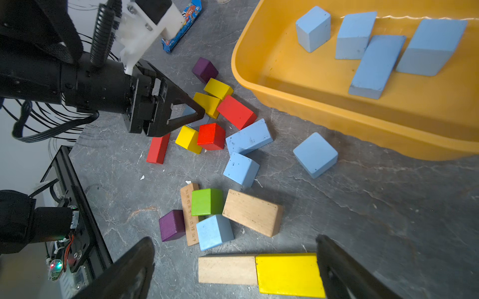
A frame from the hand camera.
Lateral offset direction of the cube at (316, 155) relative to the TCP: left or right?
Right
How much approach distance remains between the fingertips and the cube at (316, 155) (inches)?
Around 3.2 inches
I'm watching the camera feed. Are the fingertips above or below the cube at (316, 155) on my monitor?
Below
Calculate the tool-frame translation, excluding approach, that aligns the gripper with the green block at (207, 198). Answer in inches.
1.4 inches to the left, 2.2 inches down
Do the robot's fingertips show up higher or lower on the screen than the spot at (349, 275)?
Higher
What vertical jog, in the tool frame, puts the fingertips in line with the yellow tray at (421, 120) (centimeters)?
4.0 centimeters up
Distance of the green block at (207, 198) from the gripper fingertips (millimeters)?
Around 117 millimeters
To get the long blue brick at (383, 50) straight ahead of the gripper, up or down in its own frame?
Up
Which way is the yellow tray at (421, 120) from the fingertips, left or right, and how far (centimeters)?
17.2 centimeters to the right
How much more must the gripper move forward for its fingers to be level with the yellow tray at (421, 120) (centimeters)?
Around 8.8 centimeters
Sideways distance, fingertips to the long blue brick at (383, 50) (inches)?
6.0 inches to the right
